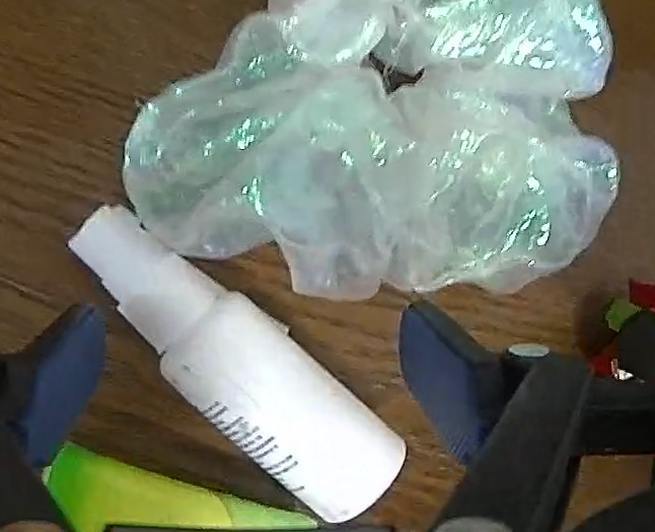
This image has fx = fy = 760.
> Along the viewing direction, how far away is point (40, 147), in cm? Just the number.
19.4
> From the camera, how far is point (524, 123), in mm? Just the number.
191
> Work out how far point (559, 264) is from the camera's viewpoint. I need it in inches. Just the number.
8.4
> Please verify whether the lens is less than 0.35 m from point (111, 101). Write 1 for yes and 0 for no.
1
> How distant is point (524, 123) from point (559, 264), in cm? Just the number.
4.5
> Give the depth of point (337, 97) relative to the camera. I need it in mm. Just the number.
172
